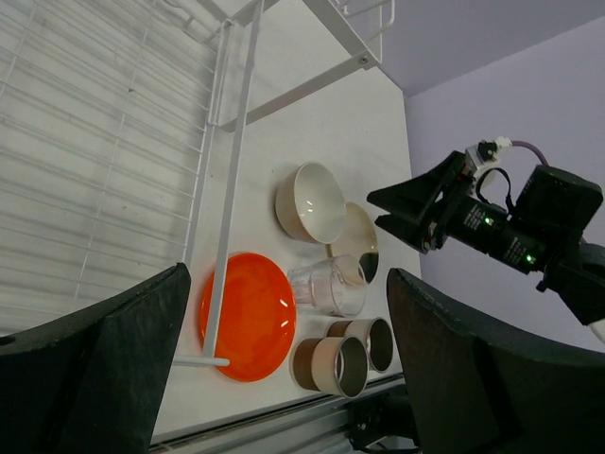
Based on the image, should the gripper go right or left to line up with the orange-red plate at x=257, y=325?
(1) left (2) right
1
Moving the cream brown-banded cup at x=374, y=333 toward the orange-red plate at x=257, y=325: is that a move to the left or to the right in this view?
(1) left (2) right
1
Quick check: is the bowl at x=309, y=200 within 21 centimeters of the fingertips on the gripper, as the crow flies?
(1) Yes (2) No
2
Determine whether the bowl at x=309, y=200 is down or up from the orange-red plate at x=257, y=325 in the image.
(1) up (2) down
1
